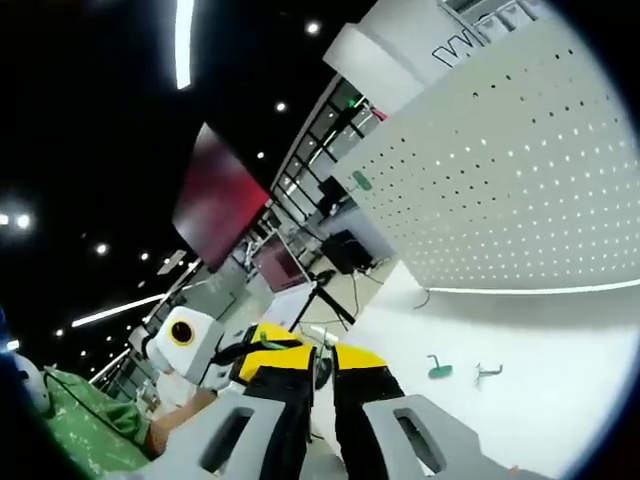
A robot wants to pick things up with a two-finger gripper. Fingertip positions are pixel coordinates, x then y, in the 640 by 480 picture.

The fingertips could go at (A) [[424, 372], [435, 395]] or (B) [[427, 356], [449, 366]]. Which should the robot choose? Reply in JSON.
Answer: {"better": "B", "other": "misses"}

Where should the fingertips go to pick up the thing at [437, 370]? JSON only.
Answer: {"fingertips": [[430, 354], [442, 374]]}

